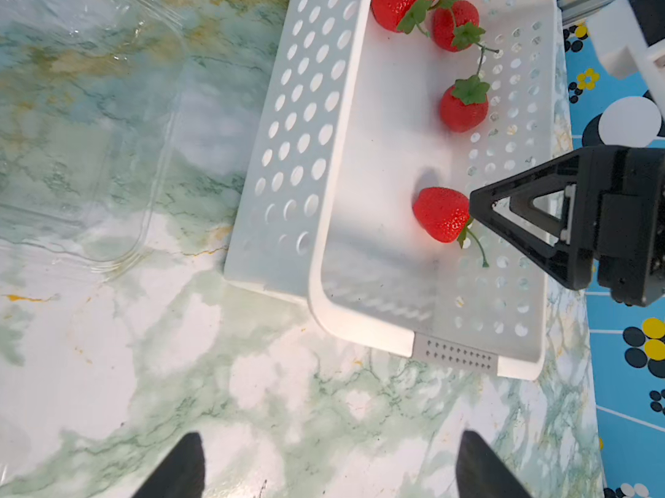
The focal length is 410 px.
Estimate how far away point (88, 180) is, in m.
0.174
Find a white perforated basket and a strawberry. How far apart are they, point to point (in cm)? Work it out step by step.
White perforated basket: pixel (395, 157), depth: about 31.4 cm
Strawberry: pixel (465, 98), depth: about 32.9 cm
Difference in the image plane: about 7.4 cm
Depth difference = 32.9 - 31.4 = 1.5 cm
Total distance = sqrt(difference in the image plane^2 + depth difference^2) = sqrt(7.4^2 + 1.5^2) = 7.6 cm
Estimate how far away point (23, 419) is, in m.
0.153
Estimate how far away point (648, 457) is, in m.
0.610
